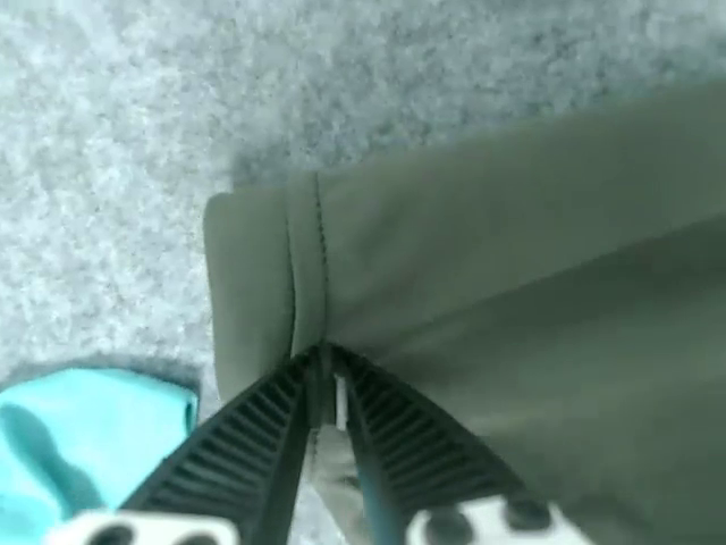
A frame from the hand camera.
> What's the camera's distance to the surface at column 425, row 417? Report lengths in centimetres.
10 centimetres
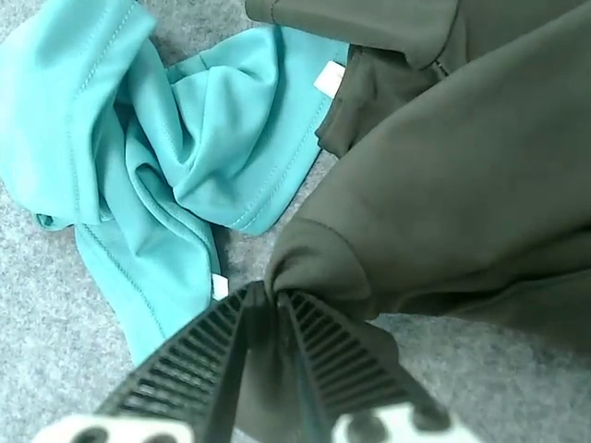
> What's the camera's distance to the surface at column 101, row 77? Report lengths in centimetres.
18 centimetres
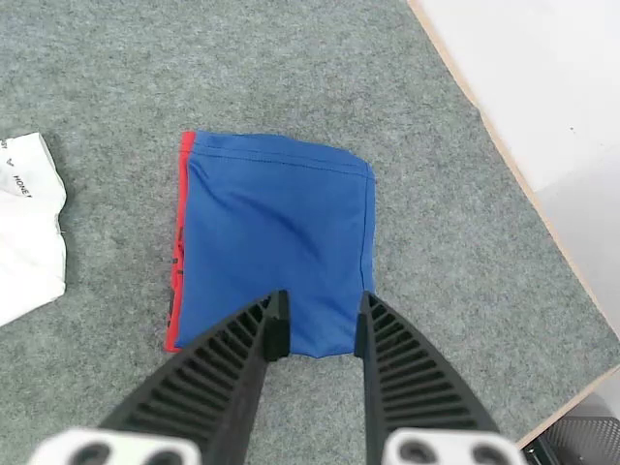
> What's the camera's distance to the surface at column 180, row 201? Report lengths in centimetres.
34 centimetres
